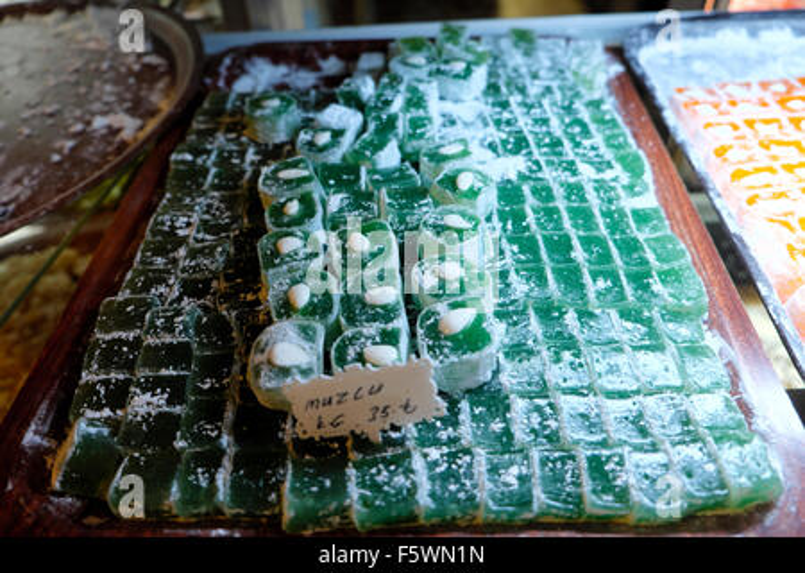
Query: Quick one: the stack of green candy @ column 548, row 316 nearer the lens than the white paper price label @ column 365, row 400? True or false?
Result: False.
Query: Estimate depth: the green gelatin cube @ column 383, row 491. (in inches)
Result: Looks like 13.9in.
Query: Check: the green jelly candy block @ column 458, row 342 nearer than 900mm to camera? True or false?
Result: True.
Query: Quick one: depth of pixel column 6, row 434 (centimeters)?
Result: Approximately 38.9cm.
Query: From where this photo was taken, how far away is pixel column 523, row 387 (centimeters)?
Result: 38.8cm.
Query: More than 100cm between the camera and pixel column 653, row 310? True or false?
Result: False.
